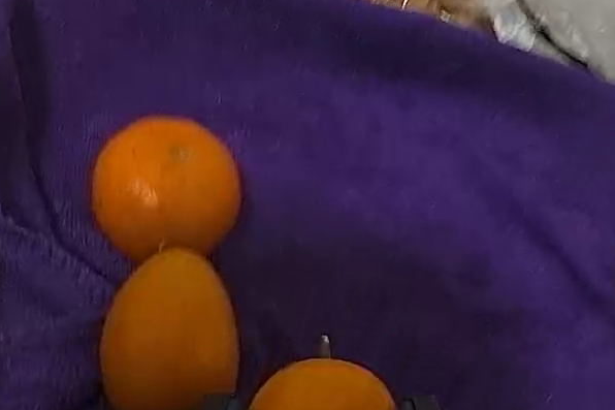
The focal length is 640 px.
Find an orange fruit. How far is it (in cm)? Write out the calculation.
Position in the image: (171, 325)
Edges: (100, 342), (237, 342)
Size in pixels = 237 - 100 = 137 px
Real size ≈ 3.0 cm
Distance from the camera = focal length × real size / size in pixels = 640 × 3.0 / 137 = 14.0 cm
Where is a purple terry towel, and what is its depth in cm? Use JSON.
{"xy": [446, 194], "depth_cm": 23.6}
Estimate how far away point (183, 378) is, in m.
0.127
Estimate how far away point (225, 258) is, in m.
0.178
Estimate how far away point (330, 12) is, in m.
0.227
